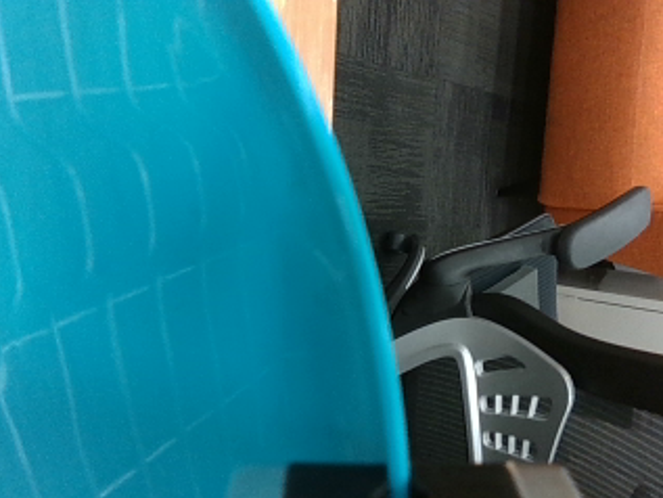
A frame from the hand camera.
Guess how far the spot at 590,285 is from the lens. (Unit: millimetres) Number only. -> 2070
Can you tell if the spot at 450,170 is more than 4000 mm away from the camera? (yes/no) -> No
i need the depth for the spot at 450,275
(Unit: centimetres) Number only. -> 81.5
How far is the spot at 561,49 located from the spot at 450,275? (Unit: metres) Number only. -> 1.048
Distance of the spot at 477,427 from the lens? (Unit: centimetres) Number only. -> 77.2
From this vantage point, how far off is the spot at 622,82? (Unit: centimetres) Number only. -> 149.2
